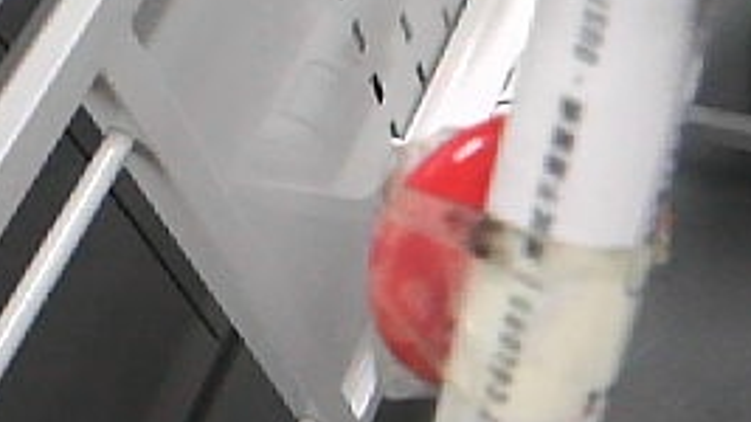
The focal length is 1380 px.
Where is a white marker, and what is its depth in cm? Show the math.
Pixel: (547, 316)
Endpoints: (493, 188), (652, 226)
Apparent span = √((652 − 493)² + (226 − 188)²) = 163 px
Real span ≈ 1.3 cm
Distance from the camera = focal length × real span / apparent span = 1380 × 1.3 / 163 = 11.0 cm
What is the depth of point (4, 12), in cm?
40.2
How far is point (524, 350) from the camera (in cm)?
11.4
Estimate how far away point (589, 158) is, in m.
0.105
